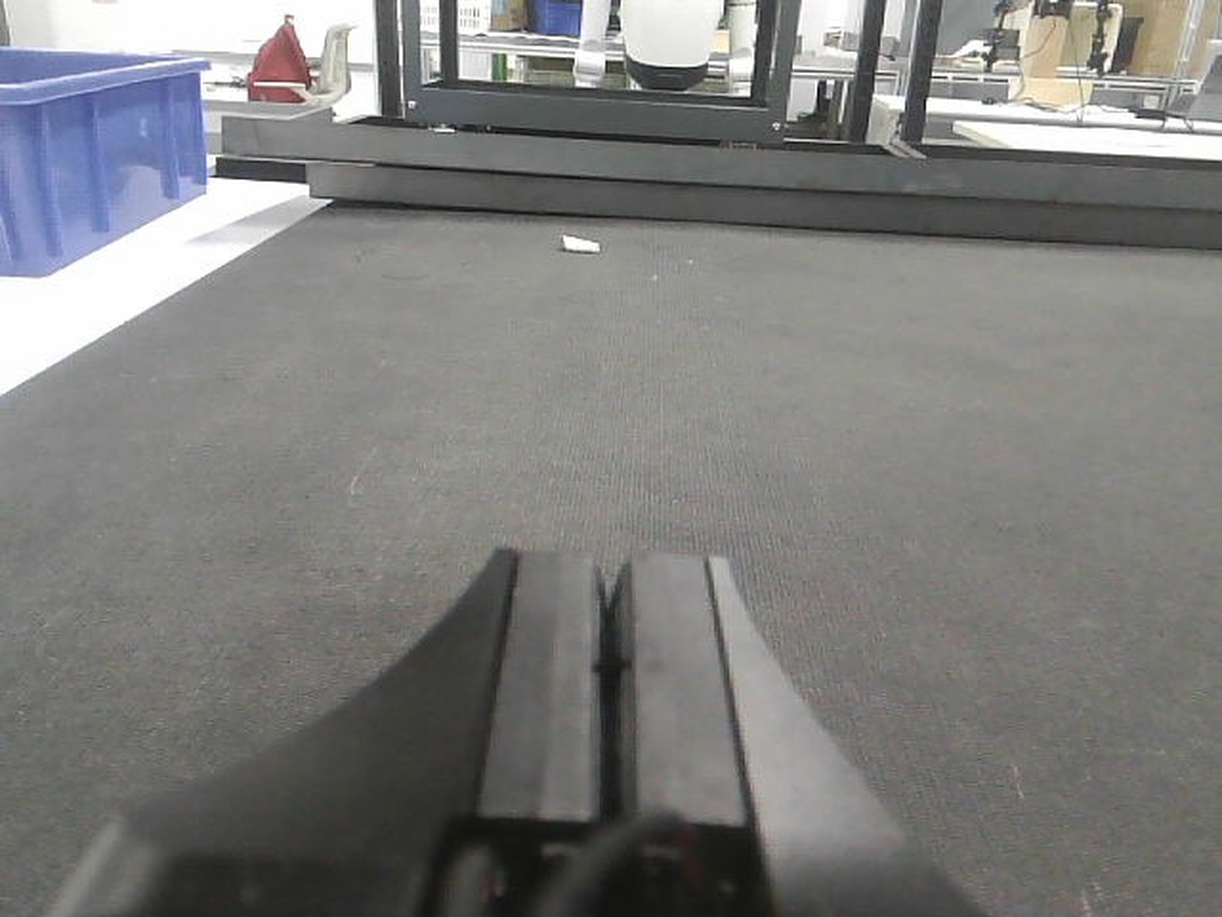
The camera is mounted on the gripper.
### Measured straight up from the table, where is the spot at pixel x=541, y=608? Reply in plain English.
Its height is 149 mm.

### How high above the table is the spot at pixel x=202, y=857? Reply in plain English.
Its height is 159 mm.

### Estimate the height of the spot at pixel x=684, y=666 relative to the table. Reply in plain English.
It's 146 mm up.

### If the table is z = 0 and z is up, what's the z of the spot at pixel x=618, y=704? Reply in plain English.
Its height is 149 mm.

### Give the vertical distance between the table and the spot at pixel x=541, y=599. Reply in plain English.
It's 148 mm up.

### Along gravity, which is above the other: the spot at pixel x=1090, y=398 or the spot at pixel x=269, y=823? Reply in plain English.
It's the spot at pixel x=269, y=823.

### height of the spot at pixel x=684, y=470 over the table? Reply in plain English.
Its height is 0 mm.

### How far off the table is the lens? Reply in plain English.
The camera is at 209 mm.

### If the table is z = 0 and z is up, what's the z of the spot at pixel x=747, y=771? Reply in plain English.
Its height is 148 mm.

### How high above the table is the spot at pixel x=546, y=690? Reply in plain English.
Its height is 151 mm.

